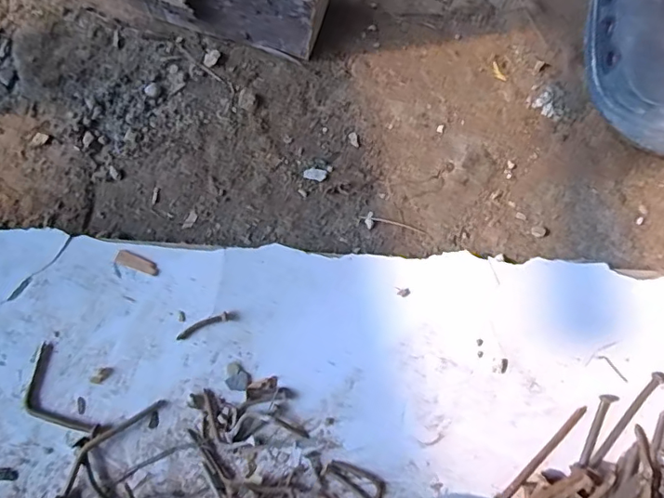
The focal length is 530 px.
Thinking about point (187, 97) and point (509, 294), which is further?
point (187, 97)

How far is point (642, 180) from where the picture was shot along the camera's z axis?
36.3cm

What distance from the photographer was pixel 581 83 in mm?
383

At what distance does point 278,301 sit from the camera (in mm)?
311

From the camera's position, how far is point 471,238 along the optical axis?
1.134 ft

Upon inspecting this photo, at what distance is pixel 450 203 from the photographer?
0.349 metres

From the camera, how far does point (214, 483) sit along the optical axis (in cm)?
28.4

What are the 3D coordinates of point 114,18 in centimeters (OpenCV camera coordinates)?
(-15.6, -16.6, 37.8)

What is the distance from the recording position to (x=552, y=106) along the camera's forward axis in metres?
0.374

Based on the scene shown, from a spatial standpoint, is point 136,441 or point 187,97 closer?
point 136,441

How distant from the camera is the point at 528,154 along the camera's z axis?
36.3 cm

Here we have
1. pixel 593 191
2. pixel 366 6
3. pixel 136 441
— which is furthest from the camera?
pixel 366 6

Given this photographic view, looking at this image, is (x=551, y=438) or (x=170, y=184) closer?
(x=551, y=438)

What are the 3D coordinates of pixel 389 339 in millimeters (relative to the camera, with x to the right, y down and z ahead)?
(34, 54, 312)

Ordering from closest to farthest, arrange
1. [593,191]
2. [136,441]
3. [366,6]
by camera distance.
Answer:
[136,441] → [593,191] → [366,6]

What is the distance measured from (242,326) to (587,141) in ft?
0.877

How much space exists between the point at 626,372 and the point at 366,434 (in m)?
0.159

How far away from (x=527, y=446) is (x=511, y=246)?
123 millimetres

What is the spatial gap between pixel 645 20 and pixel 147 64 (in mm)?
344

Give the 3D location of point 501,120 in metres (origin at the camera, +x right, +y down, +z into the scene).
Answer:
(0.119, -0.090, 0.368)

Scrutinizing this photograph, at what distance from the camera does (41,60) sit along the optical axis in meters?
0.366

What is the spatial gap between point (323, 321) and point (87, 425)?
0.462 ft

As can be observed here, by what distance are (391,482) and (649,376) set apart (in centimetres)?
16.5
